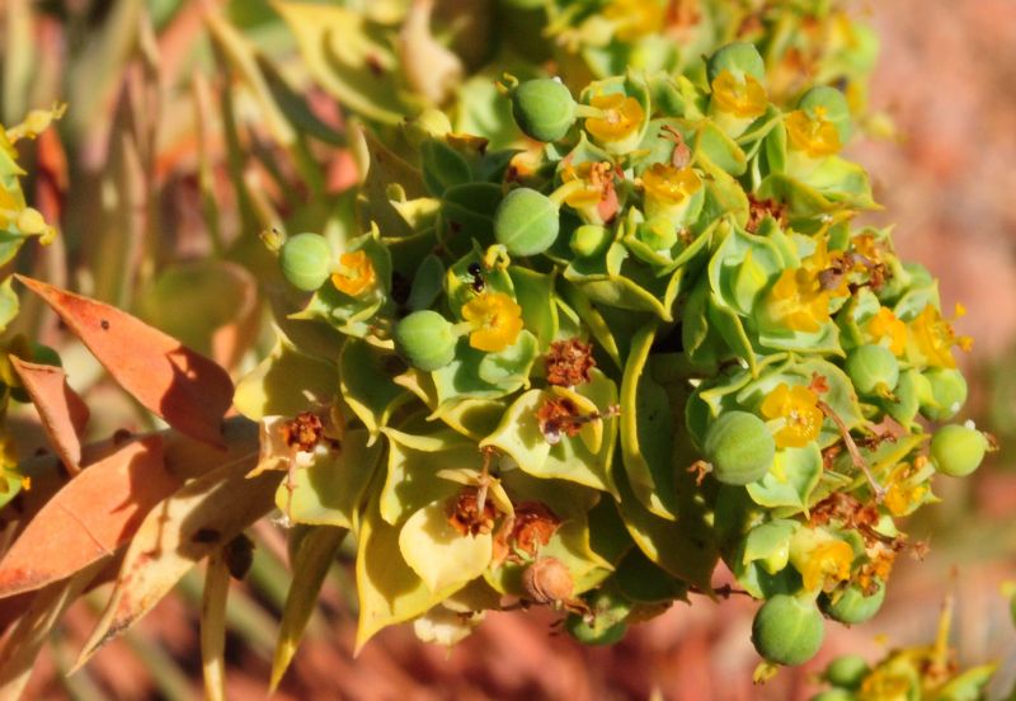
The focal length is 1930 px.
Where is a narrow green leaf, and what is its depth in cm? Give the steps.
Position in the image: (304, 593)
Endpoints: (269, 692), (327, 526)
Apparent size = √((327 − 269)² + (692 − 526)²) = 176 px
Actual size ≈ 1.3 cm
Distance from the camera = focal length × actual size / apparent size = 1930 × 1.3 / 176 = 14.3 cm
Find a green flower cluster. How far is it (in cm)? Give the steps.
Position in the image: (617, 367)
Endpoints: (236, 398), (963, 342)
Apparent size = √((963 − 236)² + (398 − 342)²) = 729 px
Actual size ≈ 5.1 cm
Distance from the camera = focal length × actual size / apparent size = 1930 × 5.1 / 729 = 13.5 cm
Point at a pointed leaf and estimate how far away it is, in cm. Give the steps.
Position in the image: (183, 540)
Endpoints: (76, 664), (257, 453)
Apparent size = √((257 − 76)² + (664 − 453)²) = 278 px
Actual size ≈ 2.1 cm
Distance from the camera = focal length × actual size / apparent size = 1930 × 2.1 / 278 = 14.6 cm
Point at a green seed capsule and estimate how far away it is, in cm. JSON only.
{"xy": [788, 630], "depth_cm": 13.0}
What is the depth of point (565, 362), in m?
0.132
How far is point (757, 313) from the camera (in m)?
0.129
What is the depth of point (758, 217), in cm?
13.6
